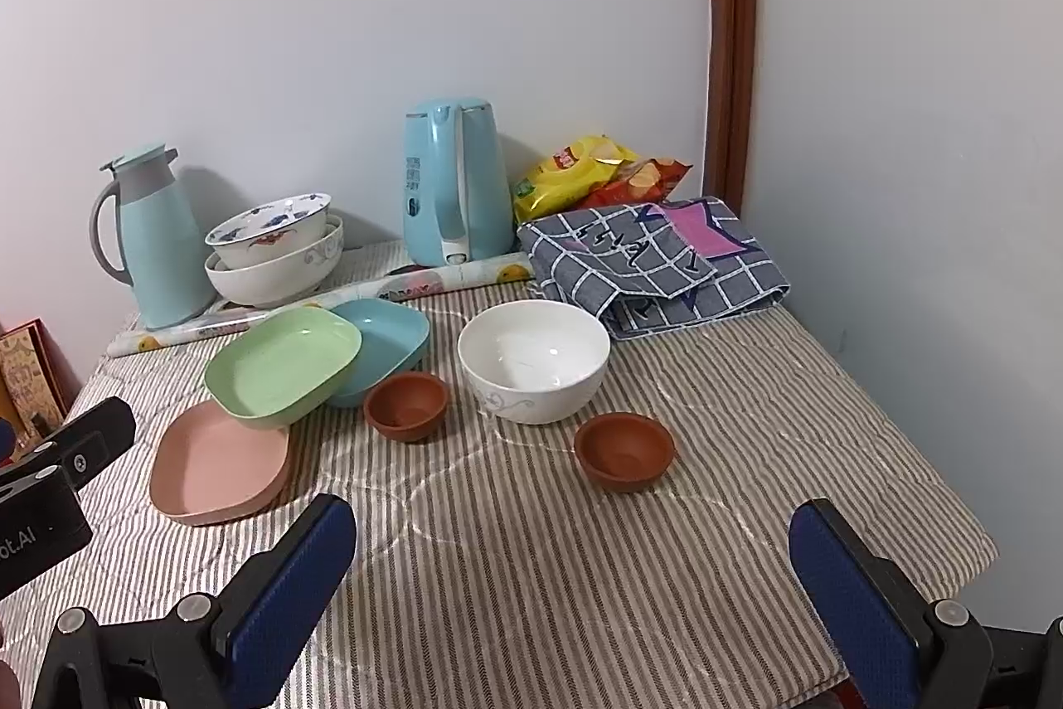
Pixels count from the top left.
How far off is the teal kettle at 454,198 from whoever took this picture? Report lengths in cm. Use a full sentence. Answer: The distance from the camera to the teal kettle at 454,198 comes out to 51.5 cm.
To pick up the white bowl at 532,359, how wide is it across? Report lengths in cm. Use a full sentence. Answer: The white bowl at 532,359 has a width of 11.7 cm.
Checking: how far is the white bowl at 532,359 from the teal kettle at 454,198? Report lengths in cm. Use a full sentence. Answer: Between the white bowl at 532,359 and the teal kettle at 454,198, the distance is 20.2 cm.
